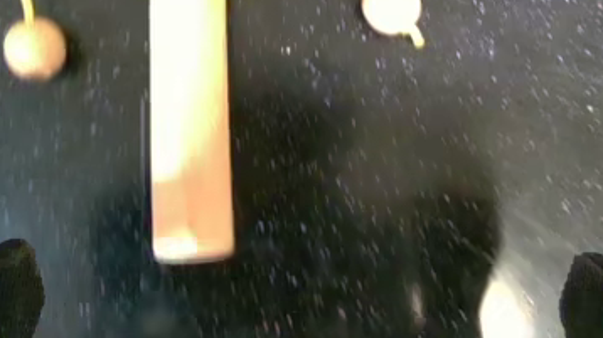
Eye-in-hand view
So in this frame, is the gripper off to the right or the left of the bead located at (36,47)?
Right
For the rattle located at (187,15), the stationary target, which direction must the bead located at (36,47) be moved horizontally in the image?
Right
